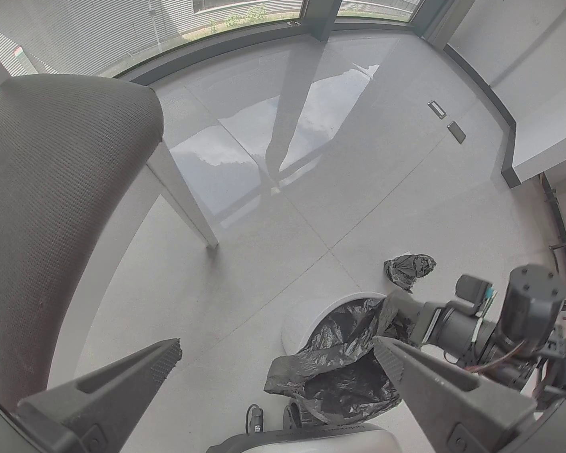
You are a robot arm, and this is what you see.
The depth offset of point (160,231) relative to point (288,406) is 10 centimeters.
From the viewpoint of this photo, point (411,154) is 77 centimeters away.
Relative to the camera, point (111,262) sits at a depth of 13 centimeters.
In this image, the depth of point (415,265) is roughly 45 centimeters.
